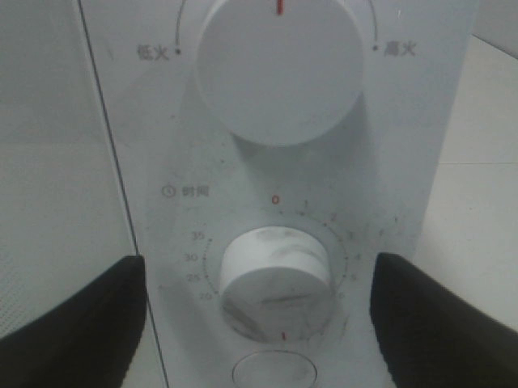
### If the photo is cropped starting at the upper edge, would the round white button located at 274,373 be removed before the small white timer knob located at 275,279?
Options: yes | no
no

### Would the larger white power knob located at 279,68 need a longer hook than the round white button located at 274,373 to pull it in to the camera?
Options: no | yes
no

